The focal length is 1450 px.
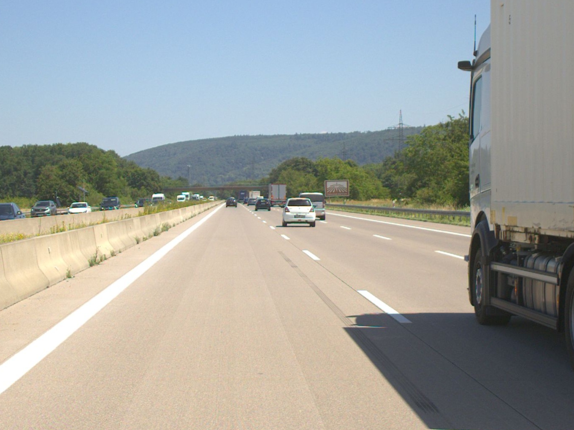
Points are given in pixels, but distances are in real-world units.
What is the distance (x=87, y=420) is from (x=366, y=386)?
8.91 ft

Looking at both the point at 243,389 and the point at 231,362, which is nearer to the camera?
the point at 243,389

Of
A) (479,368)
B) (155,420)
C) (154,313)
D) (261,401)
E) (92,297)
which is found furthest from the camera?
(92,297)

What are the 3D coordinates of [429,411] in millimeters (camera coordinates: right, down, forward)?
(1009, 1387, 10327)

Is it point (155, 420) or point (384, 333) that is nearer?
point (155, 420)

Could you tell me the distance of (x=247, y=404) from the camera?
10.5m

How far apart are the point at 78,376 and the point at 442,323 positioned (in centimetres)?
645

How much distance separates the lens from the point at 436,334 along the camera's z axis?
16.1 metres

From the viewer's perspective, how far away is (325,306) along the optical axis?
64.7 ft

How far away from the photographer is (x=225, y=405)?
34.3ft

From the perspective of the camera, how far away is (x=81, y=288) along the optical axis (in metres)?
23.4

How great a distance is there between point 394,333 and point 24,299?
626 cm

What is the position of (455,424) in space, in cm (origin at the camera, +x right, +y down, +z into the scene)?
(113, 140, 975)

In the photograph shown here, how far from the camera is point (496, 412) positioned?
1035 cm

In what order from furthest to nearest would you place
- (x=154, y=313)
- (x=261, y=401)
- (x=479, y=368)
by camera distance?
(x=154, y=313), (x=479, y=368), (x=261, y=401)

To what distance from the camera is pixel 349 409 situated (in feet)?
34.2

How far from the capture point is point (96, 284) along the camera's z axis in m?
24.7

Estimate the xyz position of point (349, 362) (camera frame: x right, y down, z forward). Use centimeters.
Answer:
(58, 135, 1330)

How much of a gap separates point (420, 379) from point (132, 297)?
986 cm

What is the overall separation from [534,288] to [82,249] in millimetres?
15437

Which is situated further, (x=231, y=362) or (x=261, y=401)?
(x=231, y=362)

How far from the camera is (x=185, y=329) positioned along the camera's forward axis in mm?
16455

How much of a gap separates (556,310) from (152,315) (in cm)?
635
